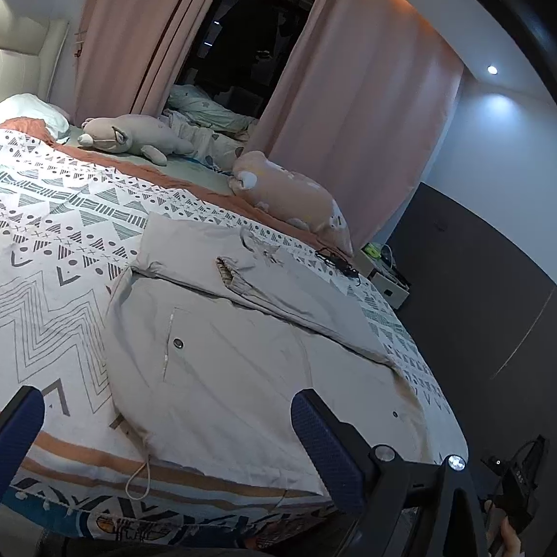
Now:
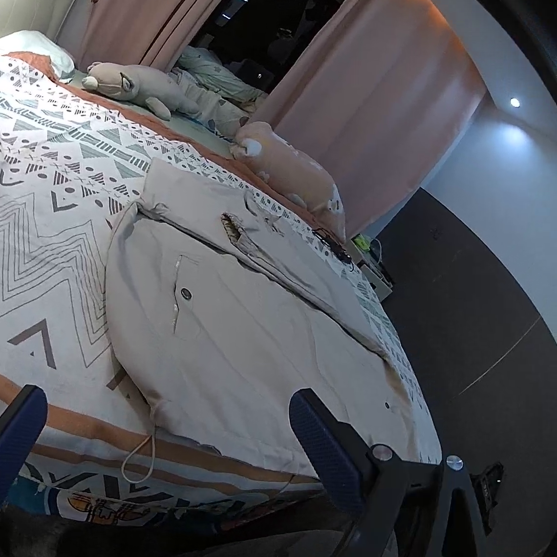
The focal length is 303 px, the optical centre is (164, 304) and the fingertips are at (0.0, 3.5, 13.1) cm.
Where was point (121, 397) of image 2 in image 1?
[122, 434]
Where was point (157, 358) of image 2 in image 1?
[147, 403]
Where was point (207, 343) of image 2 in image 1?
[194, 385]
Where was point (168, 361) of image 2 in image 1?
[158, 404]
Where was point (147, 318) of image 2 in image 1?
[139, 371]
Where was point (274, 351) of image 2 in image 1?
[264, 383]
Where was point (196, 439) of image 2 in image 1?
[179, 463]
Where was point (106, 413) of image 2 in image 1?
[110, 447]
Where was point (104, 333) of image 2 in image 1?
[107, 385]
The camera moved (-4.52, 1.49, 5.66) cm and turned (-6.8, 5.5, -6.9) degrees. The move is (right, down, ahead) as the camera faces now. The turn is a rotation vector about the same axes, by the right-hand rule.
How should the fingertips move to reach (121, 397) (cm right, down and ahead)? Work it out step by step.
Match in image 1: (122, 434)
Lens distortion: too large to triangulate
Depth ~ 20.7 cm
Right of the camera ~ -3.1 cm
Down from the camera ~ 6.6 cm
Offset = (right, down, depth) - fingertips = (-3.1, 6.6, 20.7) - (0.0, 3.5, 13.1) = (-3.1, 3.1, 7.6) cm
Between the fingers? no
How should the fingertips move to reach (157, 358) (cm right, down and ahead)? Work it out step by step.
Match in image 1: (147, 403)
Lens distortion: small
With the camera's turn undone = (147, 403) rotated by (6.8, -5.5, 6.9) degrees = (109, 361)
Parallax in x = 109 - 157 = -48 px
Pixels from centre = 109 - 164 = -55 px
Depth = (focal length * move right - pixels from centre * move ahead) / parallax = (303 * (-4.52) - (-55) * 5.66) / (-48) = (-1369.56 - (-311.3)) / (-48) = -1058.26 / (-48) = 22.0 cm
Right of the camera = (x - centre x) * depth / focal length = (157 - 164) * 22.0 / 303 = -0.5 cm
Down from the camera = (y - centre y) * depth / focal length = (358 - 304) * 22.0 / 303 = 3.9 cm
Offset = (right, down, depth) - fingertips = (-0.5, 3.9, 22.0) - (0.0, 3.5, 13.1) = (-0.5, 0.4, 8.9) cm
Between the fingers? no
